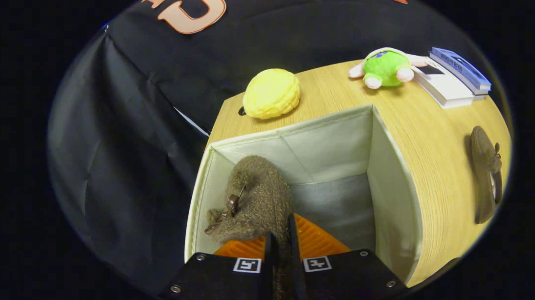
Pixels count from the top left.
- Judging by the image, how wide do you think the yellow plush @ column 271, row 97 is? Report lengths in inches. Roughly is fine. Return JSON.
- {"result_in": 5}
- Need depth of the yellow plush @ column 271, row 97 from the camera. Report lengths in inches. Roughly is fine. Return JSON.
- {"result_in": 13}
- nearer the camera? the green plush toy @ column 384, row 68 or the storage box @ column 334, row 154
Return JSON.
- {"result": "storage box"}
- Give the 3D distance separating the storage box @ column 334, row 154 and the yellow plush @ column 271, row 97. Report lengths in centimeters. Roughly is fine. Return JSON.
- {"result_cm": 23}
